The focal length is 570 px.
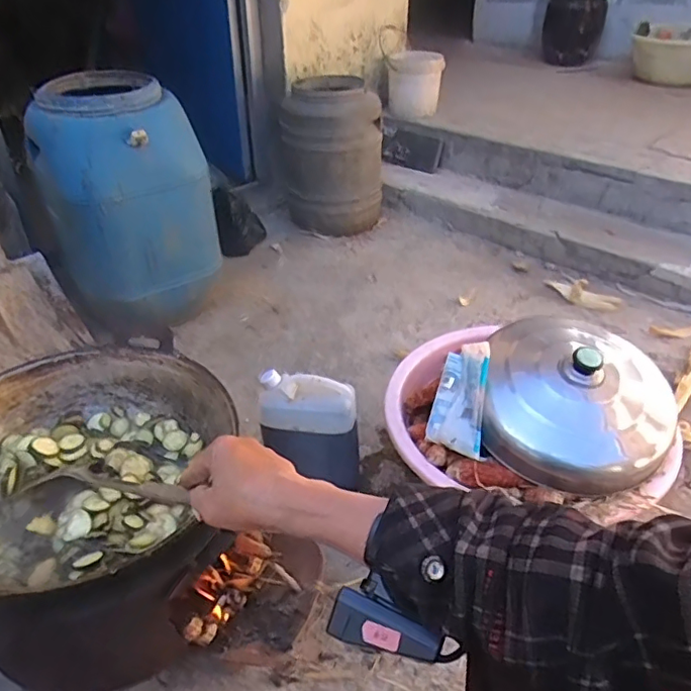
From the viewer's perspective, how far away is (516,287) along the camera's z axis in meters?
1.56

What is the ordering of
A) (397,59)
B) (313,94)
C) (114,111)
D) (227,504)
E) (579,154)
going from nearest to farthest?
(227,504), (114,111), (313,94), (579,154), (397,59)

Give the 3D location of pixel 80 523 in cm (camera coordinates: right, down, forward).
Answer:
(-26.5, 17.8, 56.9)

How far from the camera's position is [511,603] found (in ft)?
0.99

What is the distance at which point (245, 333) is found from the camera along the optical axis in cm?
140.8

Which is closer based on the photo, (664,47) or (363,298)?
(363,298)

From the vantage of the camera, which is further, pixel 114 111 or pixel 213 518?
pixel 114 111

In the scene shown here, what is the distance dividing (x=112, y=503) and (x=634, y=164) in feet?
5.55

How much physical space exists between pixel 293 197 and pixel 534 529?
1.63m

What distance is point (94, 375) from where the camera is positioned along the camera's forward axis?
29.14 inches

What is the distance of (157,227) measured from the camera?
1209 mm

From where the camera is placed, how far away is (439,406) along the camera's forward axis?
0.89m

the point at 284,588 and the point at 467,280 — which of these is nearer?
the point at 284,588

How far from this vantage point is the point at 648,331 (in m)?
1.40

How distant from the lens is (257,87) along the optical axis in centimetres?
181.1

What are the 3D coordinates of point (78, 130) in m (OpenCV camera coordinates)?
(-0.515, -0.414, 1.099)

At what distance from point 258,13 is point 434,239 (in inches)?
33.26

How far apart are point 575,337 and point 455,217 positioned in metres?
1.06

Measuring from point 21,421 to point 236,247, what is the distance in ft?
3.71

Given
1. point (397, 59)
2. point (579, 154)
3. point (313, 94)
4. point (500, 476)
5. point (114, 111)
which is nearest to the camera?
point (500, 476)

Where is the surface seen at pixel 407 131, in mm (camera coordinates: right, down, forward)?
(225, -772, 2060)

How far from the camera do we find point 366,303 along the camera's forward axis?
148.1 cm

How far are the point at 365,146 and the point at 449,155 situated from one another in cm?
51.4
